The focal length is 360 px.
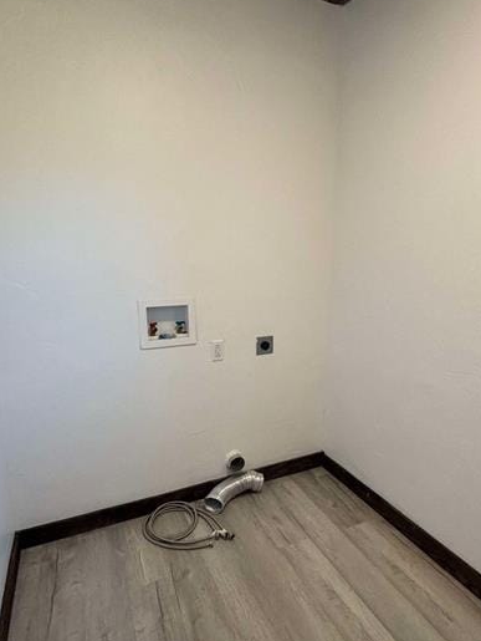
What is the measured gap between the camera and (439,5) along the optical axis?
4.52 feet

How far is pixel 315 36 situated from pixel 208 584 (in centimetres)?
250

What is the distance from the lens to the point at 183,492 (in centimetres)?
188

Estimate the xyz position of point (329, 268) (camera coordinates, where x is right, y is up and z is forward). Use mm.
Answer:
(508, 284, 2041)

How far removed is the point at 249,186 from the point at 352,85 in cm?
71

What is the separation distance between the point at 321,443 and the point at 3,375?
171cm

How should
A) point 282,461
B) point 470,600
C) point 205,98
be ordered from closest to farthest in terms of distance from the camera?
point 470,600, point 205,98, point 282,461

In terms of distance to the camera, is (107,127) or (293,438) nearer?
(107,127)

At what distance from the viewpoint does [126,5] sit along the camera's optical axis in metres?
1.51

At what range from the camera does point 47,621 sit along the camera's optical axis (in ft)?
4.19

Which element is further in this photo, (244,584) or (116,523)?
(116,523)

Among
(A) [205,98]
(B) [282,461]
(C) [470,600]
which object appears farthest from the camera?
(B) [282,461]

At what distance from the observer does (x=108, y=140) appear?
1.53 meters

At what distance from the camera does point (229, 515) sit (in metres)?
1.79

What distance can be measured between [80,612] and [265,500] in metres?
0.94

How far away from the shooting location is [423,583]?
1373mm

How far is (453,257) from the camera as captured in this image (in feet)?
4.51

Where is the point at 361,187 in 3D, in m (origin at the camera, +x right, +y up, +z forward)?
(0.60, 0.64, 1.80)

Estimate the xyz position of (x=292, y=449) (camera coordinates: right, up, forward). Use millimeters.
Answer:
(319, -781, 2129)

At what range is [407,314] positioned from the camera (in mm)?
1585

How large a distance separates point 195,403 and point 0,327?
897 millimetres

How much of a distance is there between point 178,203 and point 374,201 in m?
0.91
